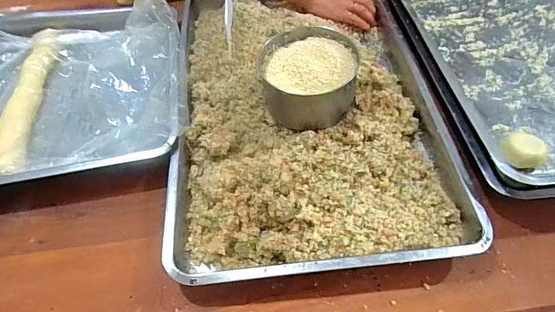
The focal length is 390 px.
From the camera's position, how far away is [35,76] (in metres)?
0.661

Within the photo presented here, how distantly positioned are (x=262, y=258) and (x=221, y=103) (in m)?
0.241

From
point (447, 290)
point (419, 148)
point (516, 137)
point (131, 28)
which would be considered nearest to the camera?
point (447, 290)

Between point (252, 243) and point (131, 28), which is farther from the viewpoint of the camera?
point (131, 28)

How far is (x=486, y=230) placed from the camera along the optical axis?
1.501 ft

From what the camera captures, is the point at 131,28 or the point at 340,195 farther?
the point at 131,28

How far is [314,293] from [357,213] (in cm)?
11.1

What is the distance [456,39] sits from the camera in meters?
0.696

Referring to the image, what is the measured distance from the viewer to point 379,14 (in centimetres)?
75.2

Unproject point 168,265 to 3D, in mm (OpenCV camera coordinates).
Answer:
(-124, 124, 437)

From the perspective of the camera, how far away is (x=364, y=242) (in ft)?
1.535

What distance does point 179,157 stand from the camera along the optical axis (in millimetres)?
531

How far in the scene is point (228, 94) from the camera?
23.04 inches

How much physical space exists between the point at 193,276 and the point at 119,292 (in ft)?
0.362

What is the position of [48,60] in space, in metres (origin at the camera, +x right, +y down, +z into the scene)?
(-0.406, -0.170, 0.685)

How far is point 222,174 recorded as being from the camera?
505mm

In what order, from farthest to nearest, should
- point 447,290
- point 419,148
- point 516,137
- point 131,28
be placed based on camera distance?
point 131,28
point 419,148
point 516,137
point 447,290

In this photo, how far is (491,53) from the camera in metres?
0.669

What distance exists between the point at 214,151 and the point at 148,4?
322 mm

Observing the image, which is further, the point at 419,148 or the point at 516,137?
the point at 419,148

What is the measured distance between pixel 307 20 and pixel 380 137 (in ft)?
0.895

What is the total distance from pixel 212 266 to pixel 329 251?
5.76 inches

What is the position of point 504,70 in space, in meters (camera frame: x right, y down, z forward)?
(0.378, -0.143, 0.643)
